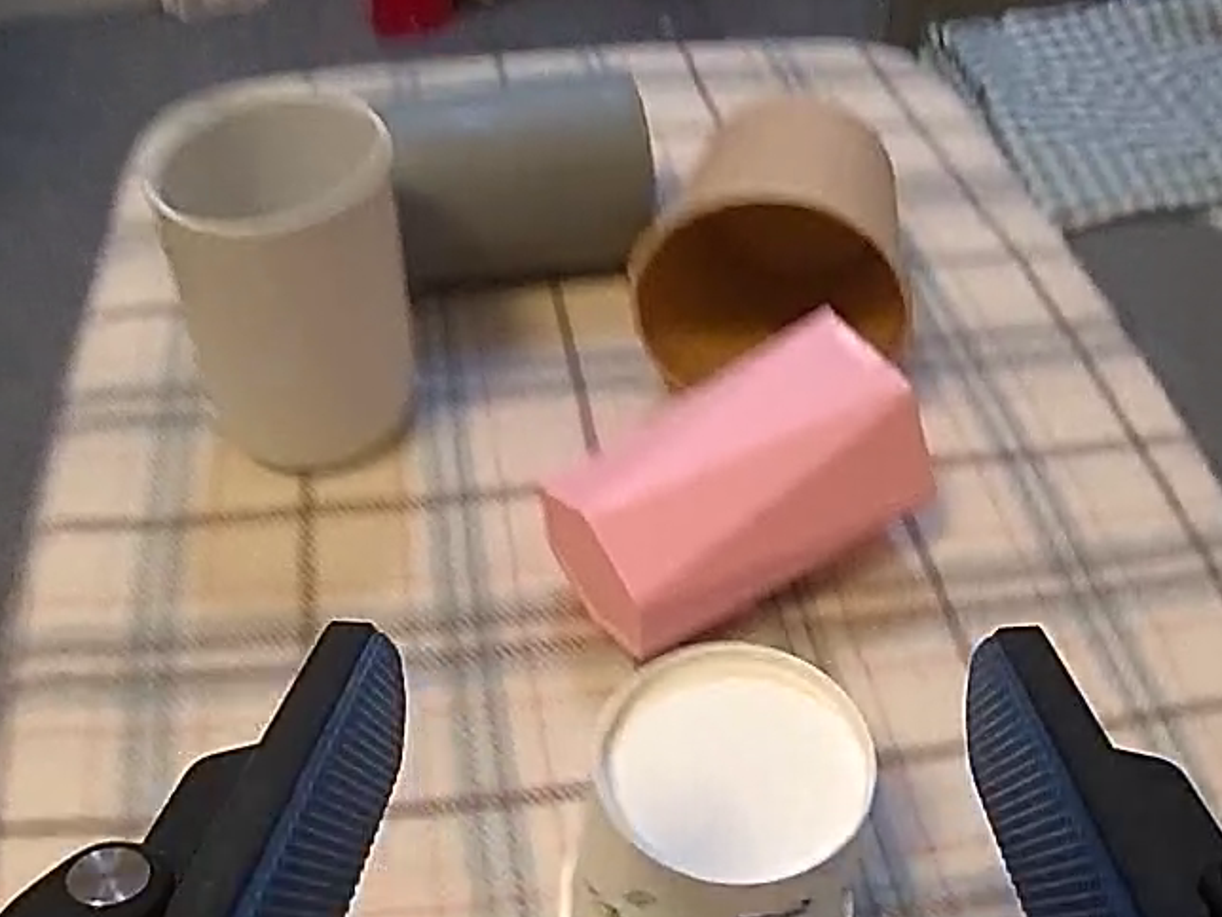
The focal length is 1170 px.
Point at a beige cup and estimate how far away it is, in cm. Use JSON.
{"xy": [291, 278], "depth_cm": 30.9}
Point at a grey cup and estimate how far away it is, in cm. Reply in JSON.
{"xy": [518, 192], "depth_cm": 40.4}
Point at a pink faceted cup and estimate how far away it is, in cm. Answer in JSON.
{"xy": [746, 505], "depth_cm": 30.3}
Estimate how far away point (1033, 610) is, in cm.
33.8
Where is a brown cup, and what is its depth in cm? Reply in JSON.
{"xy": [775, 268], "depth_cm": 43.6}
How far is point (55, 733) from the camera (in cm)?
28.4
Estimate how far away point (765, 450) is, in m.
0.31
